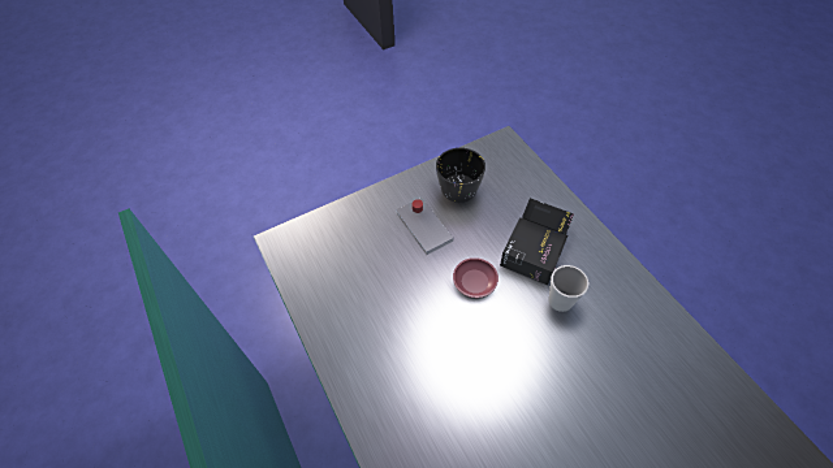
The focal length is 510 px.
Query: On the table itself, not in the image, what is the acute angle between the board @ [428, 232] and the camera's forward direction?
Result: 29°
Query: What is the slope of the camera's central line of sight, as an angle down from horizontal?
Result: 55°
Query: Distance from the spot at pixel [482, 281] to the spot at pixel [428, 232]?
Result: 162 mm
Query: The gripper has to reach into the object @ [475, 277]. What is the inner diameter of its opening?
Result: 85 mm
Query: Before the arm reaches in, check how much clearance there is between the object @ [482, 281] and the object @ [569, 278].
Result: 101 mm
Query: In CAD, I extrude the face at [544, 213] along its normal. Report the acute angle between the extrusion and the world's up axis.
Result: 33°
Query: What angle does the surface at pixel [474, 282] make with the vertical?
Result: 90°
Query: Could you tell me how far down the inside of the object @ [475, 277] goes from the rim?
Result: 17 mm
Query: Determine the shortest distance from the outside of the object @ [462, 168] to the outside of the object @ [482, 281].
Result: 156 mm
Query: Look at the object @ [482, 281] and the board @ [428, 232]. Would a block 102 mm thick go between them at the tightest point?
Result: no
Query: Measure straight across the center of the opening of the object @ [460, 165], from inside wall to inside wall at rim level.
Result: 103 mm
